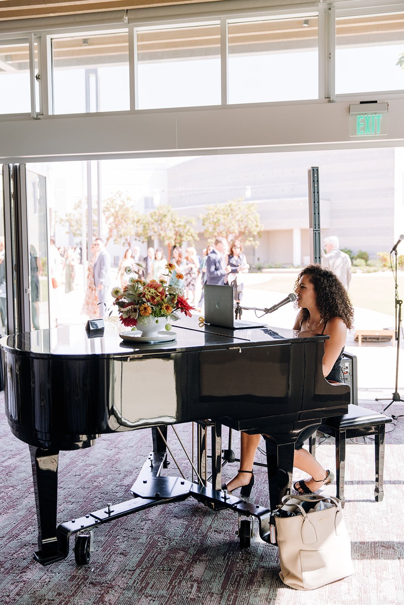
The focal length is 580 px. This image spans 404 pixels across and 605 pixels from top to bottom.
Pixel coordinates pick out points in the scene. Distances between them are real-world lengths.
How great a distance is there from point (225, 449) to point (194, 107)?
10.5ft

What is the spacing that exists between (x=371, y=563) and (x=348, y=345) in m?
6.52

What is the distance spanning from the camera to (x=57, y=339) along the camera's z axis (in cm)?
295

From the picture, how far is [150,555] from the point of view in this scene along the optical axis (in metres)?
2.68

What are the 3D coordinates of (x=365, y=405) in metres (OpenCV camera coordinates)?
(1.49, 0.94, 5.29)

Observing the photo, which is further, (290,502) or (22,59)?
(22,59)

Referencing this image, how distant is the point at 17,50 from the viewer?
19.3ft

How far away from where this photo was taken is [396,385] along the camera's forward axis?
5328 millimetres

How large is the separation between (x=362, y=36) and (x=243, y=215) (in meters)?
15.7

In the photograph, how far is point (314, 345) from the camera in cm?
264

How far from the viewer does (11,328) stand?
609 cm

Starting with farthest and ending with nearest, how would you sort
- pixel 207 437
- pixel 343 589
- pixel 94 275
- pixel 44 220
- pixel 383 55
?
pixel 94 275
pixel 44 220
pixel 383 55
pixel 207 437
pixel 343 589

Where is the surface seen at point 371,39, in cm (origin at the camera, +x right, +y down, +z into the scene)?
(156, -242, 532)

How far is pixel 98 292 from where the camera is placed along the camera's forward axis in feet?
28.6

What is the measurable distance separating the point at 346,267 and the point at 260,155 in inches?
687

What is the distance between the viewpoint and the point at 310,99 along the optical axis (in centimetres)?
531

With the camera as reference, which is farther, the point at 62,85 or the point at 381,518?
the point at 62,85

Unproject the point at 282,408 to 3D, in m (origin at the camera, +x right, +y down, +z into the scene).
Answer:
(0.36, 0.48, 2.60)

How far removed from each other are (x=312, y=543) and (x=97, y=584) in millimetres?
920

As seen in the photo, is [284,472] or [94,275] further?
[94,275]

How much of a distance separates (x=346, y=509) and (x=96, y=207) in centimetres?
1849

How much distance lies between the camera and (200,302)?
1023 cm

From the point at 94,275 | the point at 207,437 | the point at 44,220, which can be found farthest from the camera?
the point at 94,275
